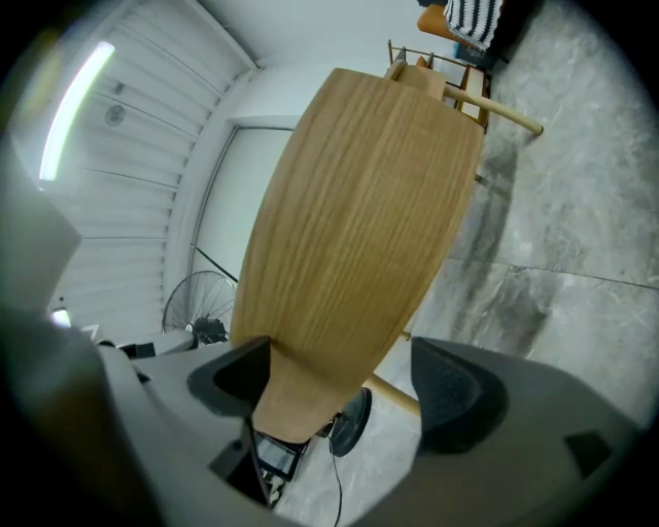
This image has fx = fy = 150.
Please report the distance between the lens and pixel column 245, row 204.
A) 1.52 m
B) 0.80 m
A)
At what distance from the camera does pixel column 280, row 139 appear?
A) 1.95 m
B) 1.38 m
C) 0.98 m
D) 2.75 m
B)
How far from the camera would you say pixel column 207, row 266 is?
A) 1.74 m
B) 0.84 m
A)
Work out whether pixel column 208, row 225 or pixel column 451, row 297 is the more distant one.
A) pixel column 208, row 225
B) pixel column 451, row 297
A)
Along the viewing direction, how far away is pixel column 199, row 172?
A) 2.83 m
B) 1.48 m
B)
